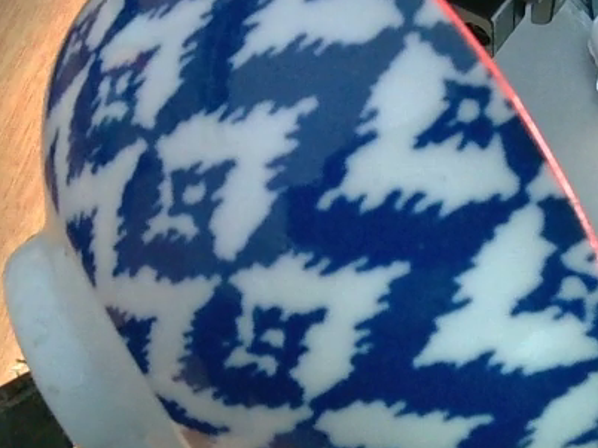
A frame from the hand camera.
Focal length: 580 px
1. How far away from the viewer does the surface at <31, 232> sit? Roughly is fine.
24 cm.
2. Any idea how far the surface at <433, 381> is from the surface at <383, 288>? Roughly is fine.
1 cm.
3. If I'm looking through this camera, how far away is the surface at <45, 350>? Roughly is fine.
7 cm.
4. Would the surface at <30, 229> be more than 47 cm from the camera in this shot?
No.
